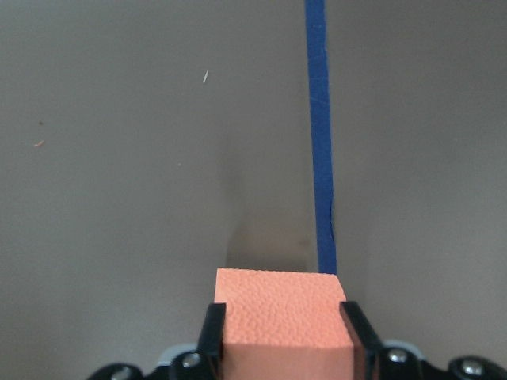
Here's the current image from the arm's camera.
For the jaws to point directly at the orange block at (283, 321), the camera frame direction is up.
Looking through the camera, the orange block at (283, 321) is about 14.1 centimetres away.
